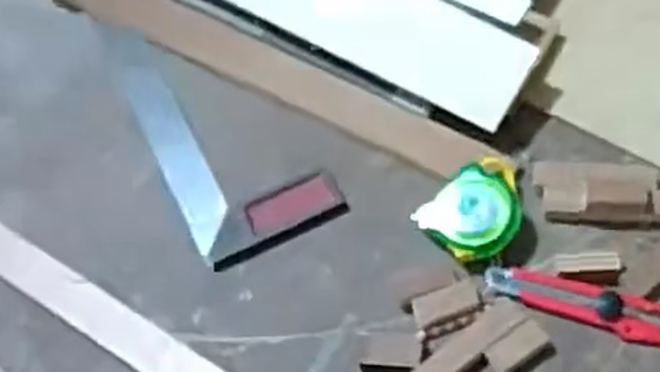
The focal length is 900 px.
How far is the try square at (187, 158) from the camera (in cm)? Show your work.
Edges: (102, 26), (222, 271)
Actual size ≈ 23.9 cm
Size in pixels = √((222 - 102)² + (271 - 26)²) = 273 px
Distance = focal length · actual size / size in pixels = 900 · 23.9 / 273 = 78.8 cm
